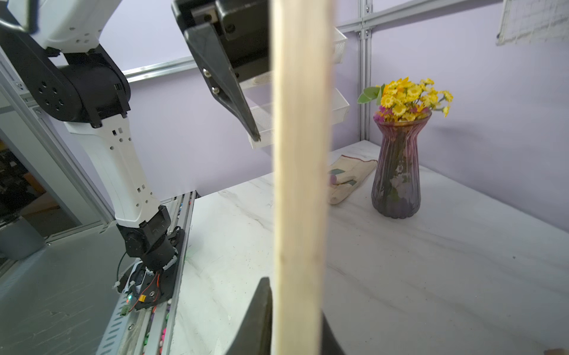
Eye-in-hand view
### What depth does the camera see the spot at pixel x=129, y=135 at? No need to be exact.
~14 inches

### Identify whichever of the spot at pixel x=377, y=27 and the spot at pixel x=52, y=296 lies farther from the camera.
the spot at pixel x=377, y=27

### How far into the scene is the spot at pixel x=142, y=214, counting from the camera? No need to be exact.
~15 inches

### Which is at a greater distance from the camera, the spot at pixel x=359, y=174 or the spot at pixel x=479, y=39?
the spot at pixel x=359, y=174

